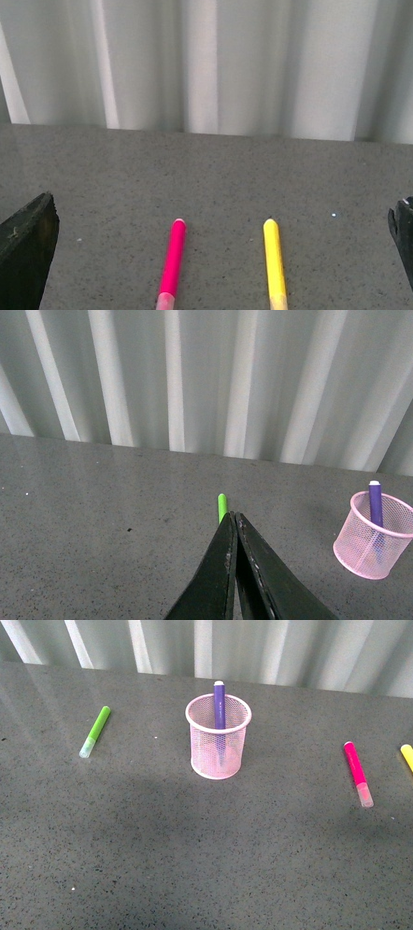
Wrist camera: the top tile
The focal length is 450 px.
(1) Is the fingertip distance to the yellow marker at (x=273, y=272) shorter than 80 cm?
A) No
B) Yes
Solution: B)
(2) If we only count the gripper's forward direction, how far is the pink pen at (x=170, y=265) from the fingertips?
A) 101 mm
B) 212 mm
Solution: B)
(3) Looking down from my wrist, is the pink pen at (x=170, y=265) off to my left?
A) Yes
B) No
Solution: A)
